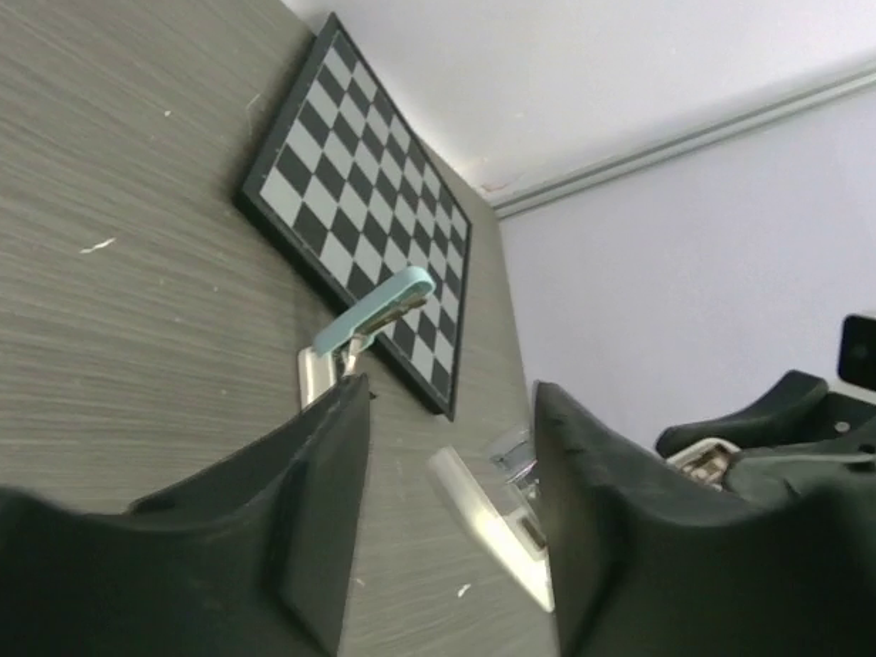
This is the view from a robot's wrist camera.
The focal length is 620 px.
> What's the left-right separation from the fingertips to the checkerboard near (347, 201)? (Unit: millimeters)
It comes to 98 millimeters to the left.
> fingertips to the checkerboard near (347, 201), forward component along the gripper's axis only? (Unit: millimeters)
Something like 356 millimeters.
